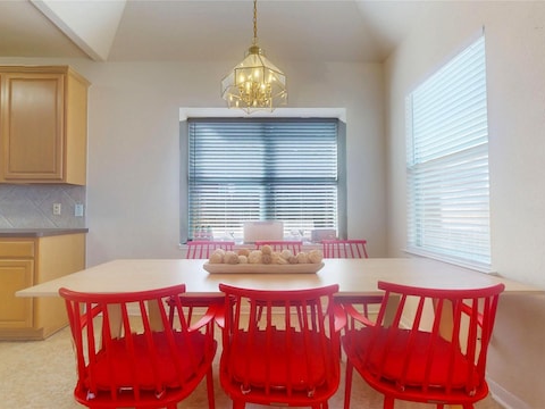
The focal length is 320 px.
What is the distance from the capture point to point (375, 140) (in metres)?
3.32

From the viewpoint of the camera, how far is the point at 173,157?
3.18 m

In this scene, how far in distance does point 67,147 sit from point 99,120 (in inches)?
19.3

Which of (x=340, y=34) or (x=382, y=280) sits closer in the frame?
(x=382, y=280)

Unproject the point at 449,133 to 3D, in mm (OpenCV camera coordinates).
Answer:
(1229, -495, 2255)

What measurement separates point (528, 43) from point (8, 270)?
144 inches

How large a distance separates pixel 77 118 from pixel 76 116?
28mm

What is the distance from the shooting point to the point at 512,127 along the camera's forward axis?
164 centimetres

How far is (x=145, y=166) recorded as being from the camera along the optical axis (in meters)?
3.17

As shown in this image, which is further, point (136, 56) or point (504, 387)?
point (136, 56)

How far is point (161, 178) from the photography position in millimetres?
3173

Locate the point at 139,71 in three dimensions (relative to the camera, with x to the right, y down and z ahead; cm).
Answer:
(-136, -136, 317)

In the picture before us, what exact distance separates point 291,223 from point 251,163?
0.81 metres

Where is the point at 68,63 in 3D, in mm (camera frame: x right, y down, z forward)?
(-2045, -1415, 3090)

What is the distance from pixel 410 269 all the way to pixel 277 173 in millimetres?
2078

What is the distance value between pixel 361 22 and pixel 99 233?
3.24 meters

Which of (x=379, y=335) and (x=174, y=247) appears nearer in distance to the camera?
(x=379, y=335)

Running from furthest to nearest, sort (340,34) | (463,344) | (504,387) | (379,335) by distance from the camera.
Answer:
(340,34) > (463,344) > (504,387) > (379,335)

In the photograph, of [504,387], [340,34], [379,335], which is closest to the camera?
[379,335]

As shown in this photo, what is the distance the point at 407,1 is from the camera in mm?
2522

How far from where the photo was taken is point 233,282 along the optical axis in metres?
1.43

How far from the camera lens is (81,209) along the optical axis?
3.07 meters

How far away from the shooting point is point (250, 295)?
3.38 feet
